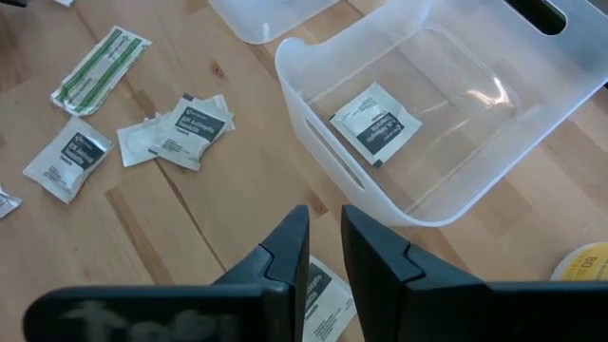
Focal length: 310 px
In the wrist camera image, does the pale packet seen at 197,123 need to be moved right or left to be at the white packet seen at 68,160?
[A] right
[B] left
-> B
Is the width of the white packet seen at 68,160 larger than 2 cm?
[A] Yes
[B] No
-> A
